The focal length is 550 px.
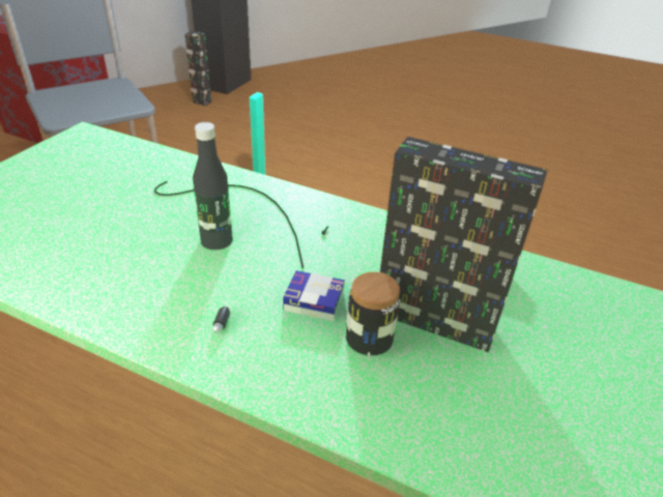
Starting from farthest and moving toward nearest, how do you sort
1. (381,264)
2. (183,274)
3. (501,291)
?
(183,274) → (381,264) → (501,291)

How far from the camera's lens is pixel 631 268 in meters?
2.32

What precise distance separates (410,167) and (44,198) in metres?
0.79

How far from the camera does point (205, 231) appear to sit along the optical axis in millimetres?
983

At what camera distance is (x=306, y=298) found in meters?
0.87

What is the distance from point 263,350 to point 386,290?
20.8 cm

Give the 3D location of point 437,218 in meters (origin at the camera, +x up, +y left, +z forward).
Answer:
(0.040, -0.143, 0.743)

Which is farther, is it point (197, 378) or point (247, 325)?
point (247, 325)

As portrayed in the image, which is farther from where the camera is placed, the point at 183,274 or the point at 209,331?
the point at 183,274

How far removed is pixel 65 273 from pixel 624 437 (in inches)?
35.14

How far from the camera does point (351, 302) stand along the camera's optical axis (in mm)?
780

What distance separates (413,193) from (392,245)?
9.9 cm

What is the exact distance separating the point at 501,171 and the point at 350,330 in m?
0.31

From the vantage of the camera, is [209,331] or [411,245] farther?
[209,331]

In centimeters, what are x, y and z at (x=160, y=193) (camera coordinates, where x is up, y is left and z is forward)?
(11.5, 35.5, 114.0)

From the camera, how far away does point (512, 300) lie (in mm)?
934

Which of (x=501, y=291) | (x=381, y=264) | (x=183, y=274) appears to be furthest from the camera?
(x=183, y=274)

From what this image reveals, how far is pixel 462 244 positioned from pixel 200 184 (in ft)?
1.47

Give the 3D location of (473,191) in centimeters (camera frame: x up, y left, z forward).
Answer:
(7.3, -18.1, 69.7)

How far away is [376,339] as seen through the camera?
0.79 metres

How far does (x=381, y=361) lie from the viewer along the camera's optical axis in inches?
32.12

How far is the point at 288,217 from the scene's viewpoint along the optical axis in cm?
109.0

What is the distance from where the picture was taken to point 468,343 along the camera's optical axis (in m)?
0.84
